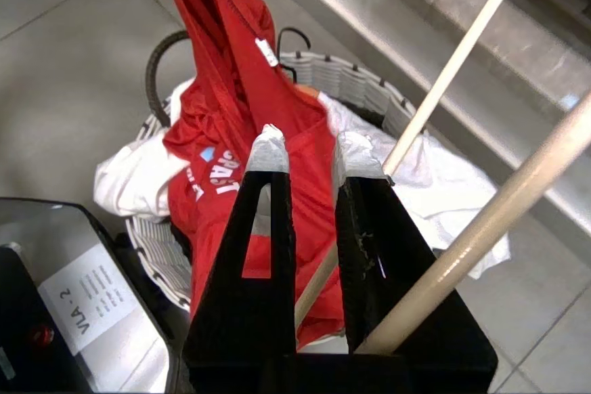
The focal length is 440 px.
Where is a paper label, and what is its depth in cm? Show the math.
Location: (86, 294)
Opposite edges: (54, 320), (121, 275)
Size in pixels = sqrt((121 - 54)^2 + (320 - 275)^2) = 81 px
True size: about 9.7 cm
Depth = focal length * true size / size in pixels = 440 * 9.7 / 81 = 52.7 cm
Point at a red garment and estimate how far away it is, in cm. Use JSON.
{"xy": [231, 9], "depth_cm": 36.0}
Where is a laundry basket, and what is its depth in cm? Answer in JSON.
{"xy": [323, 72], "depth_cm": 59.2}
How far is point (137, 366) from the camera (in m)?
0.523
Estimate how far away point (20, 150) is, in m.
0.895
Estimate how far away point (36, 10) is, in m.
1.020
